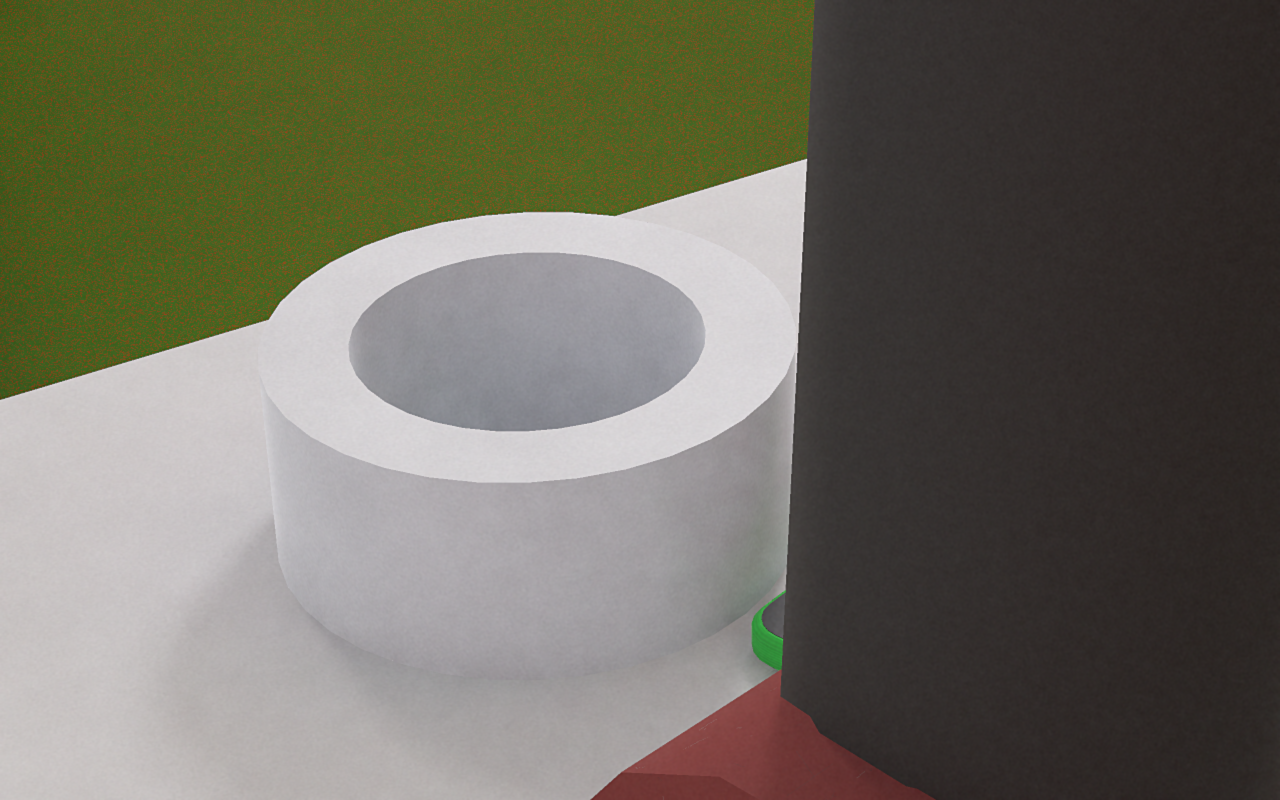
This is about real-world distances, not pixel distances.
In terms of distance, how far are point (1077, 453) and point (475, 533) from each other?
300mm

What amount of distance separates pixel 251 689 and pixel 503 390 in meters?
0.11

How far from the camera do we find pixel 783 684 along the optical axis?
383 mm

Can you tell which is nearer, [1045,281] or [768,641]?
[1045,281]

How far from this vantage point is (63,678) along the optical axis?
63.9cm

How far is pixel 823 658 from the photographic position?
364 mm

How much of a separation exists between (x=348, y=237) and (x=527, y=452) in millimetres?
2028

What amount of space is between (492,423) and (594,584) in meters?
0.10

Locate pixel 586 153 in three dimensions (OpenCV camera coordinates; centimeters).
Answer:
(-4.8, -21.9, 275.3)

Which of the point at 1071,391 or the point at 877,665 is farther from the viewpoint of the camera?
the point at 877,665

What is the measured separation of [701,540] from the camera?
0.63 metres

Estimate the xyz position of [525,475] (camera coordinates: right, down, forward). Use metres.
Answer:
(-0.023, 0.015, 0.612)

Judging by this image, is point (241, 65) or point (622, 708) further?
point (241, 65)

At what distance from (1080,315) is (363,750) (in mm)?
323

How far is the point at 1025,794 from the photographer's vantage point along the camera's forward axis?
13.95 inches

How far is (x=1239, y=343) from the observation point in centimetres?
32.4

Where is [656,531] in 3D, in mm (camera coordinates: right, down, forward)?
(3, 26, 624)

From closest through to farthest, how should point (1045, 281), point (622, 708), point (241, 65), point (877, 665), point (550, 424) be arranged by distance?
point (1045, 281) < point (877, 665) < point (622, 708) < point (550, 424) < point (241, 65)

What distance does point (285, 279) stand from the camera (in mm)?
2569

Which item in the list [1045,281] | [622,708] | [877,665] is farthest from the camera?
[622,708]

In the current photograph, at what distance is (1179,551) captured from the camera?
336mm

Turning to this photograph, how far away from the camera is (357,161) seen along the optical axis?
2752 millimetres

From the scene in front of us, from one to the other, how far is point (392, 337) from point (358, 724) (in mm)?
100
